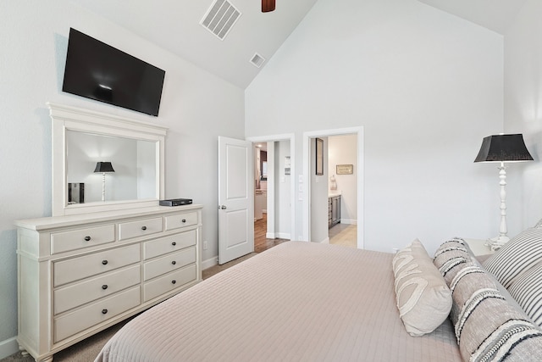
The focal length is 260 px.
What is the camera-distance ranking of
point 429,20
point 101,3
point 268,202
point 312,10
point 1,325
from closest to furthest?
point 1,325 → point 101,3 → point 429,20 → point 312,10 → point 268,202

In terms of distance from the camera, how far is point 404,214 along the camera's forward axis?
334cm

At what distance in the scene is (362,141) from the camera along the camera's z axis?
3.57 meters

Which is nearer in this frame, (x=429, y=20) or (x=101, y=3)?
(x=101, y=3)

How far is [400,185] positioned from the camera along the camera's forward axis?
3361 millimetres

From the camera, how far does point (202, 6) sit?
2.85m

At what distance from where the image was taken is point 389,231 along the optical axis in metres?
3.42

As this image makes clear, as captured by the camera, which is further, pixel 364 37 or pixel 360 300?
pixel 364 37

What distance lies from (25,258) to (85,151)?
97cm

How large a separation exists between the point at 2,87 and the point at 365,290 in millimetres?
2833

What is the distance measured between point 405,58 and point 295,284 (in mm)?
3290

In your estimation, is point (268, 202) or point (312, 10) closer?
point (312, 10)

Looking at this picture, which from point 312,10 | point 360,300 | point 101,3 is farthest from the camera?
point 312,10

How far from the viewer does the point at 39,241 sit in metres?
1.71

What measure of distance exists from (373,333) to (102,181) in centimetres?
258

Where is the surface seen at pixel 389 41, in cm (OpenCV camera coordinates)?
(158, -187, 342)

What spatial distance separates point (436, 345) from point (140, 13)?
11.2ft

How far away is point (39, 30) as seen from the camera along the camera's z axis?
2059 millimetres

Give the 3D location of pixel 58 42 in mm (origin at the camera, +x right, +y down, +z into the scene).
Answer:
(-1797, -1169, 2168)

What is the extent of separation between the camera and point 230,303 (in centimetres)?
122

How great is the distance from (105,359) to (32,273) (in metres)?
1.24

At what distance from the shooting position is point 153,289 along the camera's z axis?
8.10ft

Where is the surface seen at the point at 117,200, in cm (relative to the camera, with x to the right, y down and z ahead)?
(-154, 20, 257)
